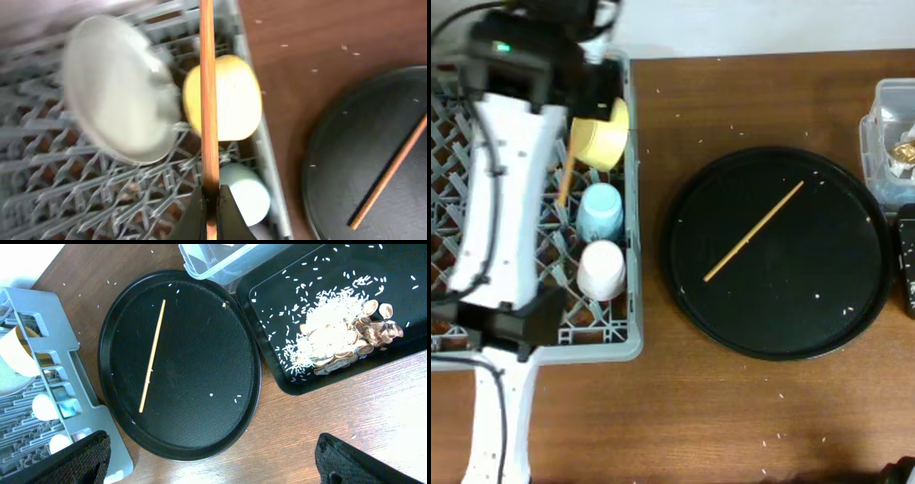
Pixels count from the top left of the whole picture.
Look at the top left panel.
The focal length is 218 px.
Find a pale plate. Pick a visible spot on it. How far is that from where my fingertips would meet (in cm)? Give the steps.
Where the fingertips would meet: pixel (212, 196), depth ~ 9.5 cm
Pale plate: pixel (120, 100), depth ~ 26.0 cm
Forward = object depth - fingertip depth = 26.0 - 9.5 = 16.5 cm
Right of the fingertips ~ -11.2 cm
Down from the fingertips ~ -5.8 cm
Total distance = sqrt(forward**2 + right**2 + down**2) = sqrt(16.5**2 + (-11.2)**2 + (-5.8)**2) = 20.8 cm
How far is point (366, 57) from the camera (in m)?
0.359
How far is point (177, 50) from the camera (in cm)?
36.9
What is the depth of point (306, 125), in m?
0.360
